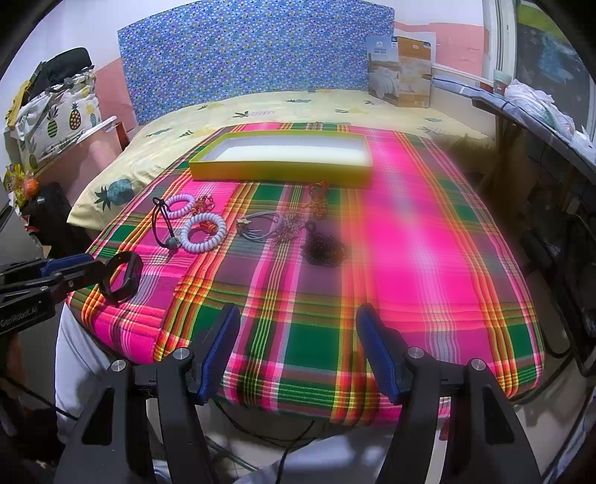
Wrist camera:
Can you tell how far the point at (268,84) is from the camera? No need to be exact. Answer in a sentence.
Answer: Measured from the camera, the point at (268,84) is 1247 mm away.
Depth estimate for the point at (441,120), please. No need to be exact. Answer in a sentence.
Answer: Along the camera's viewing axis, the point at (441,120) is 976 mm out.
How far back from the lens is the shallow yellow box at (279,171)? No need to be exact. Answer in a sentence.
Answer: The shallow yellow box at (279,171) appears at a camera distance of 302 mm.
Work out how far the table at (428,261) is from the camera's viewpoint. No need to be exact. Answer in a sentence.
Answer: Along the camera's viewing axis, the table at (428,261) is 204 mm out.
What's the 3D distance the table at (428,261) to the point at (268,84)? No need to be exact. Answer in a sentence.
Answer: The table at (428,261) and the point at (268,84) are 1573 mm apart.
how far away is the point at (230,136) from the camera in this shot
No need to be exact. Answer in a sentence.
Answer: The estimated depth of the point at (230,136) from the camera is 418 mm.
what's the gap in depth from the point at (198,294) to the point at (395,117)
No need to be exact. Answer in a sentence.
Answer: The depth of the point at (395,117) exceeds that of the point at (198,294) by 729 mm.
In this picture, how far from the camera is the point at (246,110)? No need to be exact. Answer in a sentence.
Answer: The range from the camera to the point at (246,110) is 1007 mm.
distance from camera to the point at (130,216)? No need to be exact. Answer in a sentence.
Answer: The camera is separated from the point at (130,216) by 279 mm.
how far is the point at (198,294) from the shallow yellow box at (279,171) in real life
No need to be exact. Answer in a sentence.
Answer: The distance of the shallow yellow box at (279,171) from the point at (198,294) is about 197 mm.
